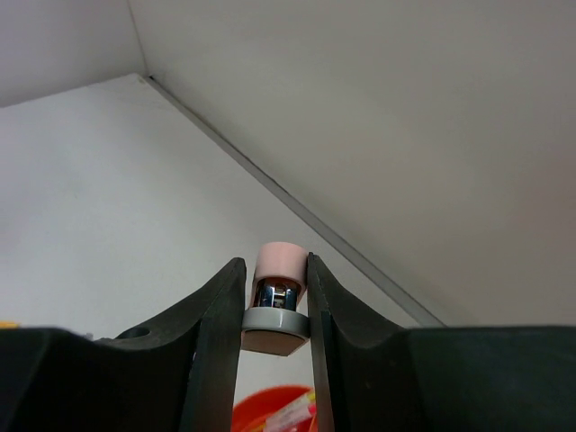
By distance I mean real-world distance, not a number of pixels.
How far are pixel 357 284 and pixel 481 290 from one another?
158 millimetres

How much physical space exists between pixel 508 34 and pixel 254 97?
401mm

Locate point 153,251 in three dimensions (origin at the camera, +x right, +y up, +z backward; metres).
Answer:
(-0.203, -0.049, -0.530)

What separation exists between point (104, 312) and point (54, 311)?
0.212 feet

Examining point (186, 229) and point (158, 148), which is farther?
point (158, 148)

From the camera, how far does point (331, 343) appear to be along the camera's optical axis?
63 mm

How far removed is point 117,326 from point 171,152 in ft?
1.206

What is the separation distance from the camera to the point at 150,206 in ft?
1.948

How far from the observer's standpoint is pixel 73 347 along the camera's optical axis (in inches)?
1.44

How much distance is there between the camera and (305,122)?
515mm

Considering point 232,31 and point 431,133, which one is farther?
point 232,31

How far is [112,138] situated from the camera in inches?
28.52

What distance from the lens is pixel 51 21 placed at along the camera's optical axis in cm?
79.1

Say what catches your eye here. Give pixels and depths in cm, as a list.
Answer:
- orange-red cup (270,409): 31.5 cm

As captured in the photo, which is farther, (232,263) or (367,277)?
(367,277)

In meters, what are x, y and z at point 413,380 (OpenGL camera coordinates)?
(0.011, -0.015, -0.032)

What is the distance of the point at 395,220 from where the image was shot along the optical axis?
0.461 metres

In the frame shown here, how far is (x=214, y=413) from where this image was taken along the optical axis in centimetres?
8.4
